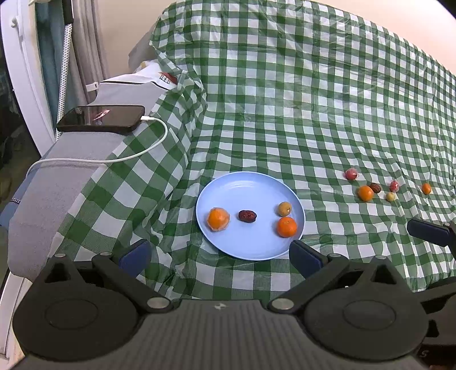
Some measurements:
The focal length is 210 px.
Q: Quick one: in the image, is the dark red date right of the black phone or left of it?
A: right
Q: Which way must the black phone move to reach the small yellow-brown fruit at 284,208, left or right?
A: right
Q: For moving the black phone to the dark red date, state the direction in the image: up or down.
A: down
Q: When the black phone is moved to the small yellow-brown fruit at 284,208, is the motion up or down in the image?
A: down
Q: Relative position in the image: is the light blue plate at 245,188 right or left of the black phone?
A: right
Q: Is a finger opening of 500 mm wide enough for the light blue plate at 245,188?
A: yes
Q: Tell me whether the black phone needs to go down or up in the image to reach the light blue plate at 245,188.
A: down
